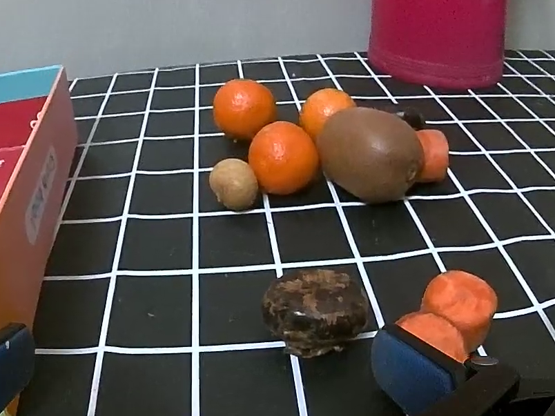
If the image is given a quarter turn clockwise, would the kiwi at 371,154 end up above or below the small brown longan at 235,184? -> below
If the small brown longan at 235,184 and the kiwi at 371,154 were moved into a crowded drawer, which would need the larger clear patch, the kiwi at 371,154 or the small brown longan at 235,184? -> the kiwi
If the dark lumpy fruit at 313,312 were put where the small brown longan at 235,184 is and the small brown longan at 235,184 where the dark lumpy fruit at 313,312 is, would the small brown longan at 235,184 be moving away from the camera? -> no
To put the cardboard box at 12,198 dead centre, is aiming the camera a bit more to the right the correct fix? -> no
Moving at the same steady speed straight from the camera, which could the gripper reach first, the dark lumpy fruit at 313,312 or the small brown longan at 235,184? -> the dark lumpy fruit
Suppose the robot is aiming for the kiwi at 371,154 but is positioned above the small brown longan at 235,184 by mistake. To fix this, should it move right or left? -> right
